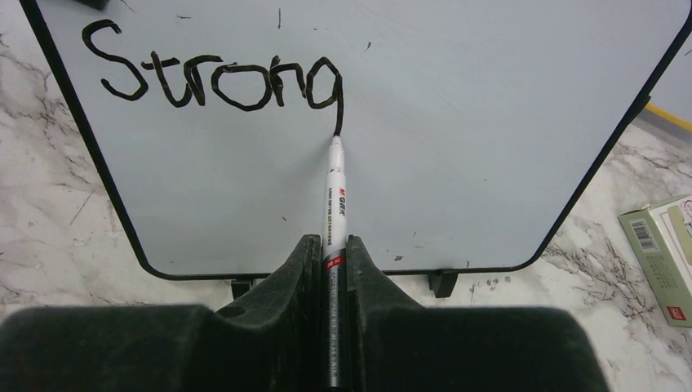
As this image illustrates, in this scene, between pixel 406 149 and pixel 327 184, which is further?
pixel 406 149

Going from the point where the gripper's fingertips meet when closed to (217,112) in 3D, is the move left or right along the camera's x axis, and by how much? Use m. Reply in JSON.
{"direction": "left", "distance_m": 0.061}

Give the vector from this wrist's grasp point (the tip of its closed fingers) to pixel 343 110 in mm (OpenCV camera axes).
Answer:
(3, -65, 38)

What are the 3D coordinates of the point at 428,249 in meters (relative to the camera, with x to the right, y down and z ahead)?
(0.061, 0.038, 0.268)

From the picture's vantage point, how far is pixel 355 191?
0.224 metres

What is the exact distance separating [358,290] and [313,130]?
12.3 centimetres

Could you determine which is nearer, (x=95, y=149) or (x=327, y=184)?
(x=327, y=184)

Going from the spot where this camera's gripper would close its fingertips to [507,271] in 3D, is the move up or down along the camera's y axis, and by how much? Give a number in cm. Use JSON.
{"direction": "down", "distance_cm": 4.7}

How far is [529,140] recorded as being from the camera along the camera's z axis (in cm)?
21.1

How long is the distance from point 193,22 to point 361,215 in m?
0.143

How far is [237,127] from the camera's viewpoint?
0.186m

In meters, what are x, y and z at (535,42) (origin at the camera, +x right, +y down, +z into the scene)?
(0.092, -0.077, 0.172)

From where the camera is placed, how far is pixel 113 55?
157mm

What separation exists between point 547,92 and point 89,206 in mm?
329

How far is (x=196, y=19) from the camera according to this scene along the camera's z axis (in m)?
0.152

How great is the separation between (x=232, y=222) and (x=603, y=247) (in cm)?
34.4

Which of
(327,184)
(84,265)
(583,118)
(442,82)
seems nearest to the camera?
(327,184)

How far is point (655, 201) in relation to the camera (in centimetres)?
36.1

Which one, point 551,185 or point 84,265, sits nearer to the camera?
point 551,185

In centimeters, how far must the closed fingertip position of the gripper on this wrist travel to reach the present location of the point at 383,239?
11.1

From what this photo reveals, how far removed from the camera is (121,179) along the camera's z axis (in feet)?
0.652

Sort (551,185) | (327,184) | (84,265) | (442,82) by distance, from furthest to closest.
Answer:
(84,265), (551,185), (442,82), (327,184)

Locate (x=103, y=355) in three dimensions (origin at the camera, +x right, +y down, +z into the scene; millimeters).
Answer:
(-22, 14, 32)

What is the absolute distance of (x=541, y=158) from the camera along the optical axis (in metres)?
0.221

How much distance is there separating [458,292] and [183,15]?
280 millimetres

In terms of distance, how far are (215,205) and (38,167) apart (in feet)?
0.567

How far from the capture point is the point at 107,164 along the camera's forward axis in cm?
19.2
